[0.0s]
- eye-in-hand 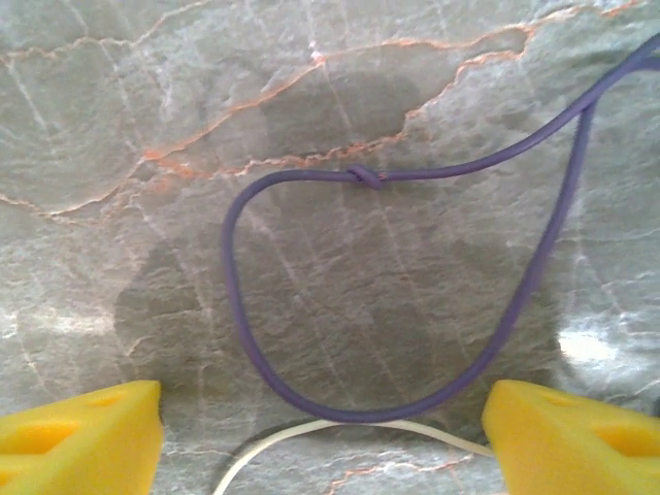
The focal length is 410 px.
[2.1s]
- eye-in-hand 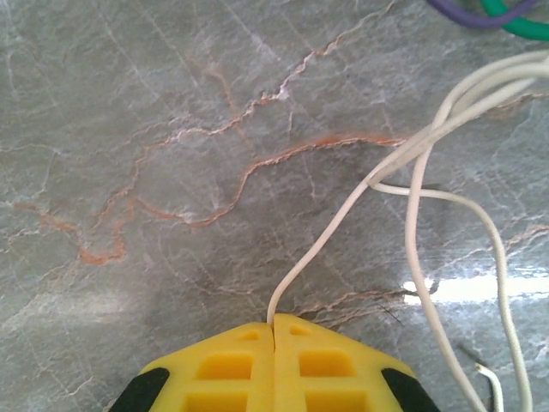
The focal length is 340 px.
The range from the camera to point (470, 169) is 3.2 in.
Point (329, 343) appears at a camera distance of 2.9 in.
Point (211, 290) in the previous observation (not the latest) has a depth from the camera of 3.4 in.
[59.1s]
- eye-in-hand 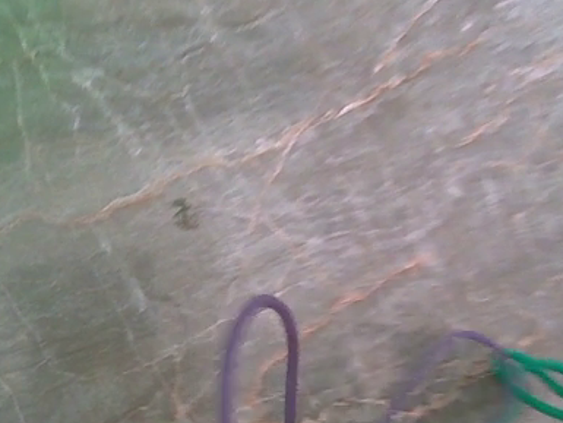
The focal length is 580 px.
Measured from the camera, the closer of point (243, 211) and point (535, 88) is point (243, 211).
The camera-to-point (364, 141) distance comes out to 6.5 in.
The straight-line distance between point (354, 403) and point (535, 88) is 4.6 in.
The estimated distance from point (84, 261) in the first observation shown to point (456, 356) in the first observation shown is 3.2 in.
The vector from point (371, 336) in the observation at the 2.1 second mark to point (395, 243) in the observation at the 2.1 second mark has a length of 1.0 in.
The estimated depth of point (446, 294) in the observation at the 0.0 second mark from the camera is 3.3 in.
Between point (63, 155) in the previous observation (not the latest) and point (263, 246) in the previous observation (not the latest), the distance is 2.3 in.
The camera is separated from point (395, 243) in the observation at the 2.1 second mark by 3.3 in.
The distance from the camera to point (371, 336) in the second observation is 3.5 in.
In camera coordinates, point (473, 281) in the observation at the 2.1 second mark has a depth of 3.3 in.
